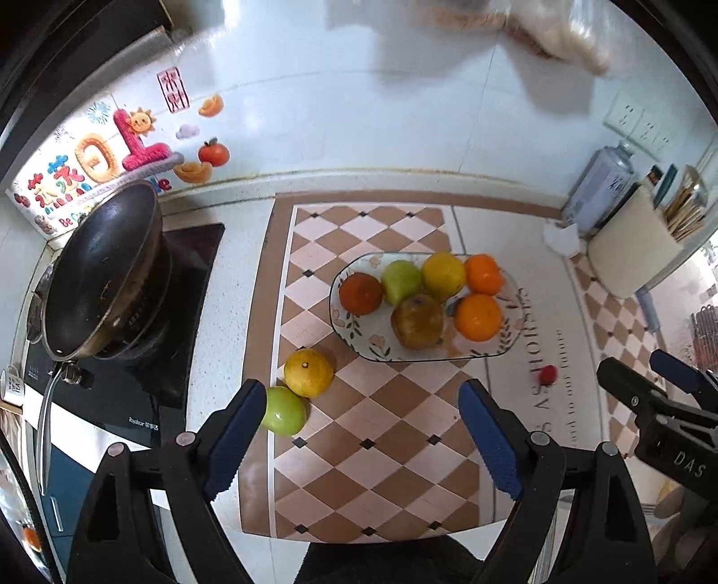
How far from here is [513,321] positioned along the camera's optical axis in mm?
350

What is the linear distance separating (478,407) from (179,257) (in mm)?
509

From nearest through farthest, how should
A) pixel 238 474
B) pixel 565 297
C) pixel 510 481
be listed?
pixel 510 481
pixel 238 474
pixel 565 297

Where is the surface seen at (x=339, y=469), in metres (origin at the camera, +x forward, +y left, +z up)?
(0.289, 0.027, -0.198)

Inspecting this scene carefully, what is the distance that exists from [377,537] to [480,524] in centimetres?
13.6

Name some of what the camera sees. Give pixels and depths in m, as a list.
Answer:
- plate (505, 345): 0.330 m

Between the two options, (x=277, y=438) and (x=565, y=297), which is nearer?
(x=277, y=438)

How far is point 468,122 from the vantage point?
0.347 m

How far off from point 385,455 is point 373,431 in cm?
3.4

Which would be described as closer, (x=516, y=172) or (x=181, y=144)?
(x=181, y=144)

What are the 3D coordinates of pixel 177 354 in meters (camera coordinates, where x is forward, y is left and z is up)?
(0.340, 0.274, -0.074)

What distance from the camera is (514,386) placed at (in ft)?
1.084

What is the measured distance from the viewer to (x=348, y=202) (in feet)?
1.535

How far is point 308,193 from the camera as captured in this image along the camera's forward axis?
47.5 cm

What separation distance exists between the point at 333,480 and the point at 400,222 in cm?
40.1

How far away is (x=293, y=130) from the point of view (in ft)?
1.197

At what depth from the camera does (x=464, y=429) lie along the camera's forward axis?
30.9cm

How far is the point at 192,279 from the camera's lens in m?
0.396
